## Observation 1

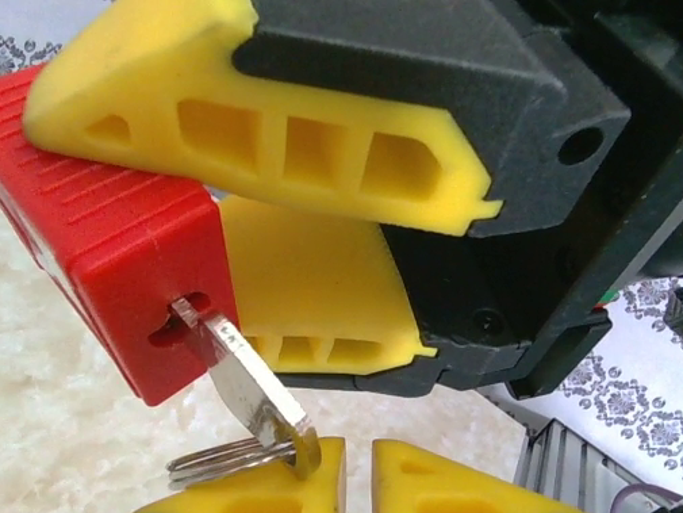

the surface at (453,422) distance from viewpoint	57 cm
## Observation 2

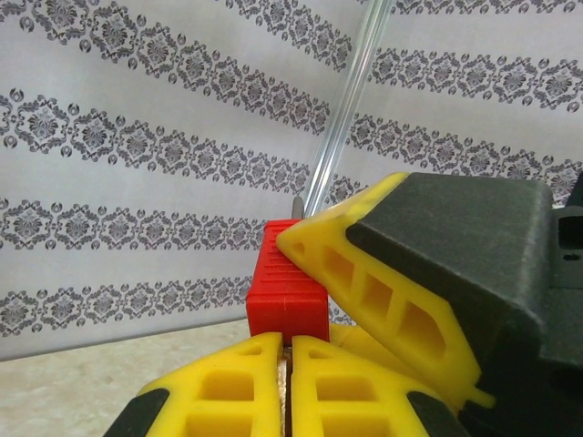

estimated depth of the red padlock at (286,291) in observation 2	9 cm
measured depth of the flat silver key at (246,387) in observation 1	7 cm
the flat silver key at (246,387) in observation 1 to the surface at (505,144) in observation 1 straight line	5 cm
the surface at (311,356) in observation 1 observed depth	11 cm
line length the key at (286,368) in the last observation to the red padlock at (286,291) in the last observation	2 cm
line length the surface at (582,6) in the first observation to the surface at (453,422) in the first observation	54 cm
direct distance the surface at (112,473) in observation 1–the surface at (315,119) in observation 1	36 cm
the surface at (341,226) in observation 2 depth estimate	8 cm
